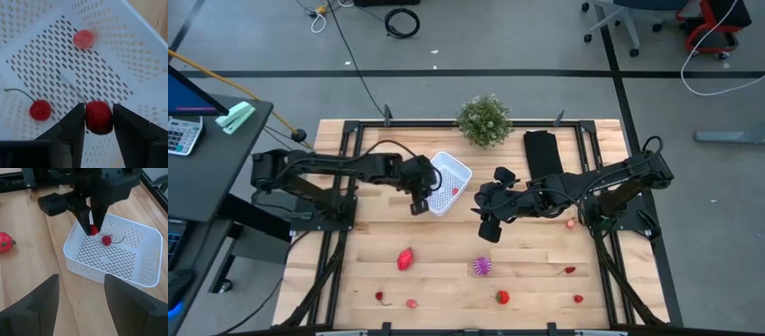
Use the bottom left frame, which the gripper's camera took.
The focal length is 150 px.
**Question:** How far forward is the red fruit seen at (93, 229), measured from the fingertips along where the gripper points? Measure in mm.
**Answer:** roughly 210 millimetres

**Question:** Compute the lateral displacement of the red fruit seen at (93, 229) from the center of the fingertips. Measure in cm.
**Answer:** right by 3.9 centimetres

